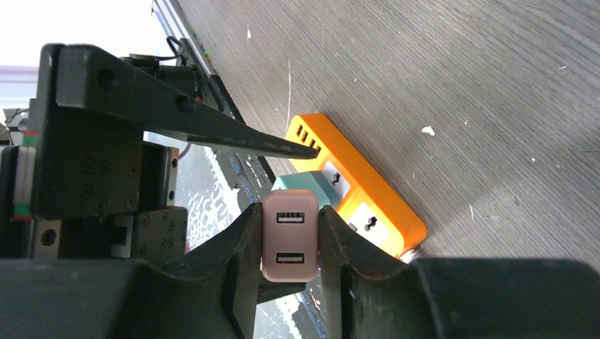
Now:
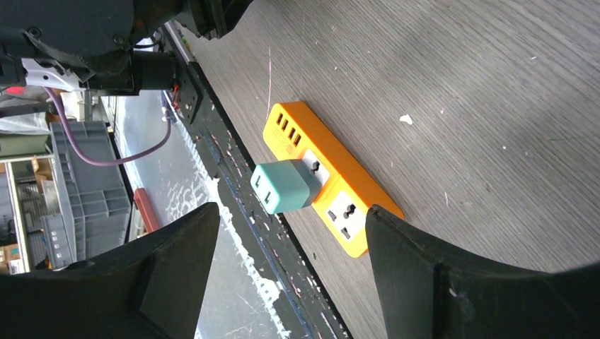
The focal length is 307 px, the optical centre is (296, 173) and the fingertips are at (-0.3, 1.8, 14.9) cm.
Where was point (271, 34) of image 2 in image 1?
[291, 47]
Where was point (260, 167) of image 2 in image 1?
[280, 178]
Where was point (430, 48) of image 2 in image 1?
[452, 59]
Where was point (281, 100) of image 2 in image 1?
[300, 112]
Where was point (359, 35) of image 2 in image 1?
[379, 47]
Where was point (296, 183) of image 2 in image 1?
[317, 194]
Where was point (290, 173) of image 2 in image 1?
[310, 184]
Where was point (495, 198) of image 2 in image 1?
[524, 212]
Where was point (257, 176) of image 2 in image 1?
[277, 188]
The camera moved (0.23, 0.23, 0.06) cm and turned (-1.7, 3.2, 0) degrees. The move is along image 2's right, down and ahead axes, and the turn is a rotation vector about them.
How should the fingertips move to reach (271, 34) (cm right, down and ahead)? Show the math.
In image 1: (291, 47)
Lens distortion: small
With the camera's turn undone = (291, 47) rotated by (1.7, -3.2, 0) degrees = (274, 36)
Disparity in x = 274 − 271 = 3 px, too small to triangulate
Depth by eye ≈ 33.0 cm
Right of the camera ≈ -2.7 cm
Down from the camera ≈ -15.1 cm
From the fingertips = (right, down, depth) − fingertips = (-2.7, -15.1, 33.0) − (-0.3, 1.8, 14.9) = (-2.4, -16.9, 18.1) cm
Would the fingertips close on that exact spot? no
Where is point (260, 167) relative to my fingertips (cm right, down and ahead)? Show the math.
In image 1: (280, 178)
Lens distortion: small
With the camera's turn undone = (280, 178) rotated by (1.7, -3.2, 0) degrees = (263, 169)
Disparity in x = 263 − 260 = 3 px, too small to triangulate
Depth by eye ≈ 25.3 cm
Right of the camera = (x − centre x) × depth ÷ focal length = (260 − 296) × 25.3 ÷ 307 = -3.0 cm
Down from the camera = (y − centre y) × depth ÷ focal length = (167 − 173) × 25.3 ÷ 307 = -0.5 cm
From the fingertips = (right, down, depth) − fingertips = (-3.0, -0.5, 25.3) − (-0.3, 1.8, 14.9) = (-2.7, -2.3, 10.4) cm
Would the fingertips close on that exact spot? no
